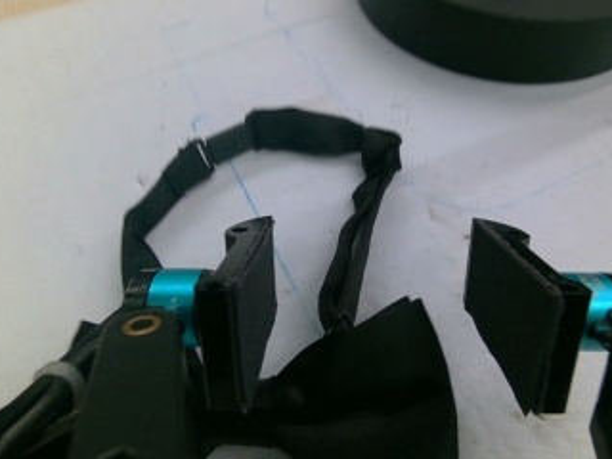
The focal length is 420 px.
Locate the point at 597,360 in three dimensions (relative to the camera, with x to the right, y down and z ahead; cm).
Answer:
(8.3, 3.7, 11.2)

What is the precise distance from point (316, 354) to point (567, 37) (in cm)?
15.4

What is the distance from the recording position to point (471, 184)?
0.151 metres

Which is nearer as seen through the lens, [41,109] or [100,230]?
[100,230]

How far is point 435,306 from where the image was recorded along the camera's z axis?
0.128 m

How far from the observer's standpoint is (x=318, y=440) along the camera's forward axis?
0.343ft

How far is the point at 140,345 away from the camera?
6.2cm

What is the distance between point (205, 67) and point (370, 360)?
15.3 cm

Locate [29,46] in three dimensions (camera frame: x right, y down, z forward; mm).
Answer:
(-133, -88, 208)

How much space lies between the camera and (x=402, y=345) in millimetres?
106

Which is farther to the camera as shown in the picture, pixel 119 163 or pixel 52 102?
pixel 52 102

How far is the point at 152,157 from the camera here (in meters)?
0.166

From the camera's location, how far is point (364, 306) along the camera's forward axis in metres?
0.129

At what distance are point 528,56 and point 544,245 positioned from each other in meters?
0.082

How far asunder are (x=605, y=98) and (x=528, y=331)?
15.2 centimetres

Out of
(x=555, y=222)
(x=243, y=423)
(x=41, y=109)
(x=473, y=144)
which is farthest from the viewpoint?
(x=41, y=109)

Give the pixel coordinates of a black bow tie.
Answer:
(375, 381)

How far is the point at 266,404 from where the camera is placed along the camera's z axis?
0.099 m
